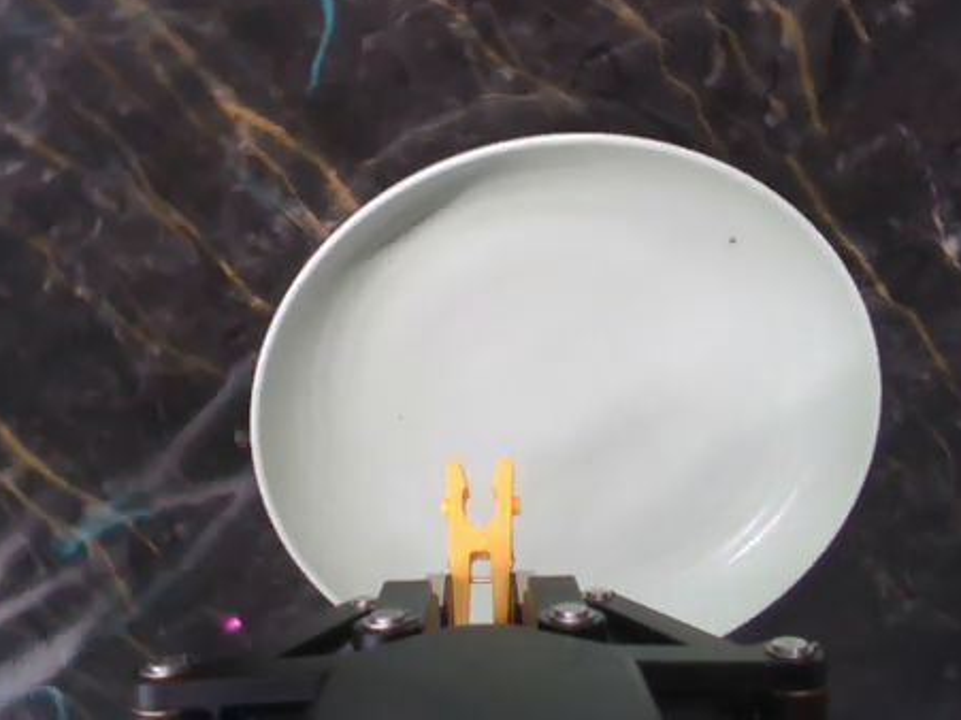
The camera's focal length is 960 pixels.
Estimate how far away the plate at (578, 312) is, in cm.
29.5
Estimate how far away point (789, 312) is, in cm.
30.6
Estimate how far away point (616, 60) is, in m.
0.28
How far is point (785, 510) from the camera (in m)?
0.33
